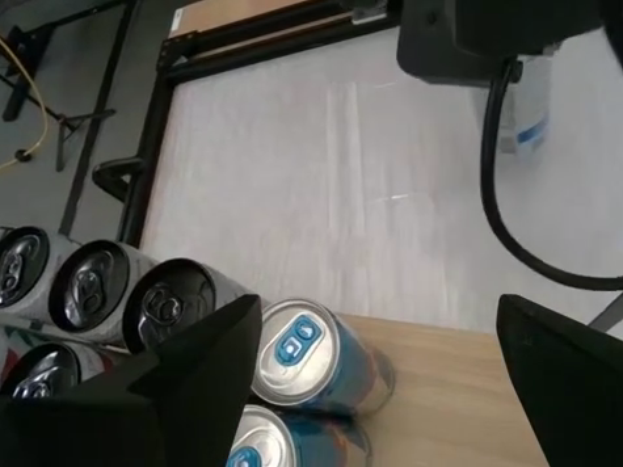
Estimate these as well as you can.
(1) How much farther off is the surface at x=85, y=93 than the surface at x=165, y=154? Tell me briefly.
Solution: Roughly 166.5 centimeters.
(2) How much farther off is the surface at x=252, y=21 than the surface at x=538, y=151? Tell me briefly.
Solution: Roughly 21.7 centimeters.
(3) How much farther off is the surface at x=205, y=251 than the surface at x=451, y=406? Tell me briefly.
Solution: Roughly 19.1 centimeters.
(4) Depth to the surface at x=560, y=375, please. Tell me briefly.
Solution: 7.7 centimeters or so.
